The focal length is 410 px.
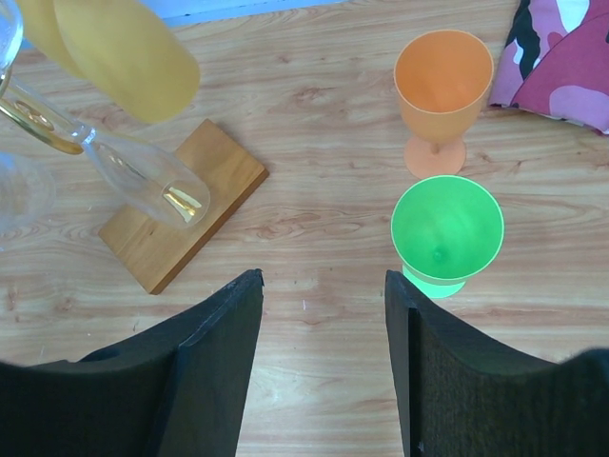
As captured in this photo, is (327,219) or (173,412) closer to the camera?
(173,412)

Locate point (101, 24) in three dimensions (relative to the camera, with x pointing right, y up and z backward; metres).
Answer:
(-0.143, 0.145, -0.300)

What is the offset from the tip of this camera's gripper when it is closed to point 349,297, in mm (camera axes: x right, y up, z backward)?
(46, -61, -321)

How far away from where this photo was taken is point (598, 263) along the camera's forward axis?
40.8 cm

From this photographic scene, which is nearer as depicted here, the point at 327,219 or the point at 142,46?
the point at 142,46

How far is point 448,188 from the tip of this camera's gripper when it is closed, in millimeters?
206

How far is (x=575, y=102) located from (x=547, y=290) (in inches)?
8.07

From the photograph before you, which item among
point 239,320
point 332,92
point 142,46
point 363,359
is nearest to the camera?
point 239,320

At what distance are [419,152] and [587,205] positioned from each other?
0.644ft

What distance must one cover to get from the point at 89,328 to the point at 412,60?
50.2 centimetres

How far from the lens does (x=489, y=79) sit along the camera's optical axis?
1.064 ft

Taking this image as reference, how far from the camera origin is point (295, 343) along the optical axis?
473 millimetres

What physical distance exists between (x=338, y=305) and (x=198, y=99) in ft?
1.177

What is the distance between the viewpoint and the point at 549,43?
433 mm

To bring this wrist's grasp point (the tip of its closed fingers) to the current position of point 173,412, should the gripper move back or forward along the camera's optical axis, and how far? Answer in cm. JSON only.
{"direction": "back", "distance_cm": 7.8}

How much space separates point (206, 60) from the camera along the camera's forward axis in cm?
61.7

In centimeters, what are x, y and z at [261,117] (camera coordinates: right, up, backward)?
(-5.8, 15.2, -56.6)

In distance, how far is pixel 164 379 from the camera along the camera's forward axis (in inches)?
2.67

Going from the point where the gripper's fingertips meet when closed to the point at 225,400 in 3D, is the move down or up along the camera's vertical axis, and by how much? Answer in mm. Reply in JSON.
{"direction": "down", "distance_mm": 23}

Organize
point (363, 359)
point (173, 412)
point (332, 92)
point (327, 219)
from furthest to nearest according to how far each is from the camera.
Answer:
point (332, 92) → point (327, 219) → point (363, 359) → point (173, 412)

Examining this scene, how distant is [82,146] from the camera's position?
0.287 m

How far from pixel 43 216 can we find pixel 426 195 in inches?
21.87

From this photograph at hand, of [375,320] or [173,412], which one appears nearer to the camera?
[173,412]

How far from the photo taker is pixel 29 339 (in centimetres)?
56.7

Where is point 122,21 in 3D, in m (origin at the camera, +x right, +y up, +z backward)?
(-0.132, 0.151, -0.307)

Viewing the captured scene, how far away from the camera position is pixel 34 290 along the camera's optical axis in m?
0.585

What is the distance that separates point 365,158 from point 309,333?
223 millimetres
